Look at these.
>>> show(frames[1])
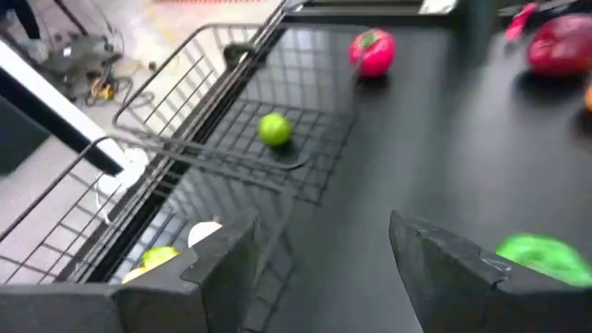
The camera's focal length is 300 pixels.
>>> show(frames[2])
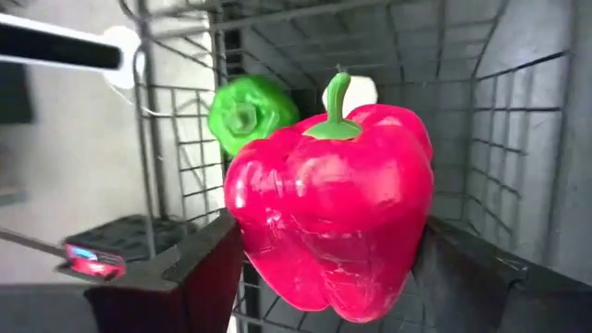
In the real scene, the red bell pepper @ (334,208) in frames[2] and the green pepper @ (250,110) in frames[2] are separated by 7.6 inches, point to point.
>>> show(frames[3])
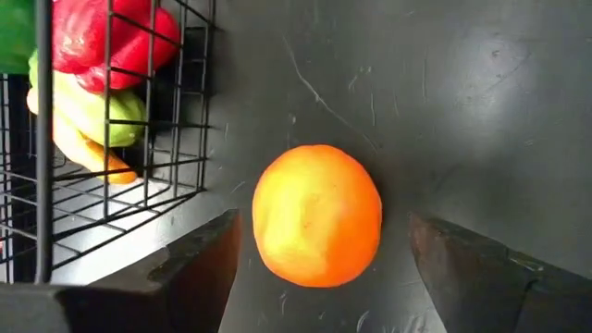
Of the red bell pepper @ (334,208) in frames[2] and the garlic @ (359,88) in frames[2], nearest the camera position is the red bell pepper.
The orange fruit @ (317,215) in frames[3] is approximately 2.5 inches in width.
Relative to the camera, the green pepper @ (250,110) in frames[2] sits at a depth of 10.0 inches.
